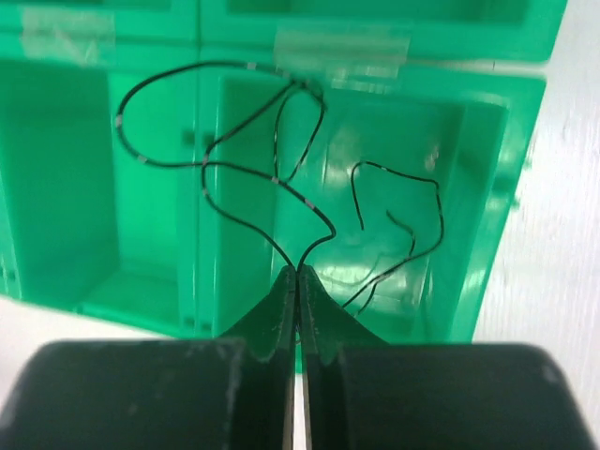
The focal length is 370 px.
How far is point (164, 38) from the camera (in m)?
0.14
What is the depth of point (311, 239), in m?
0.23
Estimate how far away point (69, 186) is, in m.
0.22
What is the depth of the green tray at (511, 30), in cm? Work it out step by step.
Real span ≈ 11.7 cm
Edge pixels: (201, 30), (557, 30)
Apparent span = 557 − 201 = 356 px
Depth = focal length × real span / apparent span = 370 × 11.7 / 356 = 12.2 cm
